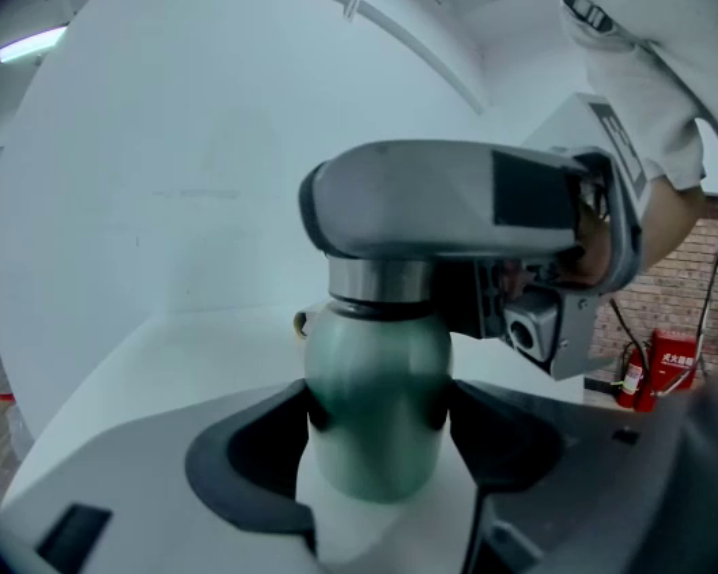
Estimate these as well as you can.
Seen from the camera, the surface at 240,133 lies further off than the surface at 533,374 by about 254 mm.
Straight-line distance, the surface at 550,340 to the surface at 533,374: 161 mm.
Of the surface at 354,289 and the surface at 461,359, the one with the larger depth is the surface at 461,359.
Comparing how far the surface at 550,340 and the surface at 233,359 are from the camera, the nearer is the surface at 550,340.
